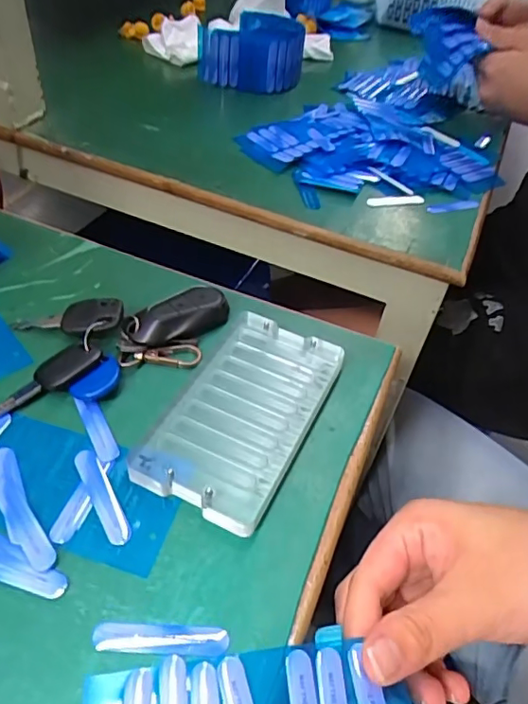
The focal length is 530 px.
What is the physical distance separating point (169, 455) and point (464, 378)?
49.9 cm

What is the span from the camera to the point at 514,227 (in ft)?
2.019

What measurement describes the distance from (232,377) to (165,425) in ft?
0.151

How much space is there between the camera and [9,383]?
280 millimetres

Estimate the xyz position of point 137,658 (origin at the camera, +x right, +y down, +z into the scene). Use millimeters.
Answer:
(-47, 114, 198)

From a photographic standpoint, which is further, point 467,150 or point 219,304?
point 467,150

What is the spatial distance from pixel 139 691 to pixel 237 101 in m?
0.624

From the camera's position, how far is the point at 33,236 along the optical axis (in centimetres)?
37.5

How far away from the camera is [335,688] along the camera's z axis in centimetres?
19.8

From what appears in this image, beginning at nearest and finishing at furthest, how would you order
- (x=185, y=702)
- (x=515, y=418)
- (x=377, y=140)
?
(x=185, y=702) → (x=377, y=140) → (x=515, y=418)

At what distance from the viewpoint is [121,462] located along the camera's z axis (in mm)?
254

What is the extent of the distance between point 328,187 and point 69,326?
259mm

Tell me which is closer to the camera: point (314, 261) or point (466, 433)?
point (314, 261)

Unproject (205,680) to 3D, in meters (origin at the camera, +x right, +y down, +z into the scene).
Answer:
(-0.021, 0.120, 0.194)

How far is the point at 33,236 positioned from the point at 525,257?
1.752ft

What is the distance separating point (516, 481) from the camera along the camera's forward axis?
51.7 cm

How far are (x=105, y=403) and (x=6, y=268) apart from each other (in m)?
0.134

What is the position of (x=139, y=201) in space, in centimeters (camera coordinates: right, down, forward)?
(-11.2, -13.6, 47.7)

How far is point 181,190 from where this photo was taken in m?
0.443

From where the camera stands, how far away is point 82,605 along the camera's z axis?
0.688 feet

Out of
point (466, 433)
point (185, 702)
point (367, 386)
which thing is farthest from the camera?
point (466, 433)

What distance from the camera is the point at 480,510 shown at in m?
0.236

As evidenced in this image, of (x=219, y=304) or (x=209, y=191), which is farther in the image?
(x=209, y=191)
